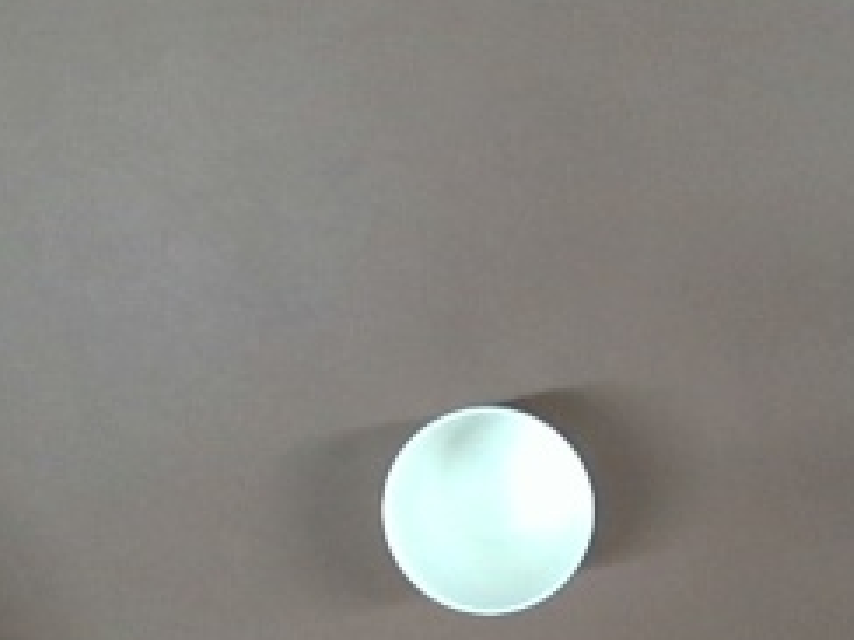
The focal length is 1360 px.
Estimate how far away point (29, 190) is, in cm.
56.4
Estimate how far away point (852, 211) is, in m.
0.554
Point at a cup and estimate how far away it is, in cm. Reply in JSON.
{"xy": [488, 491], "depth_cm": 52.0}
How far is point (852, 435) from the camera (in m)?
0.569
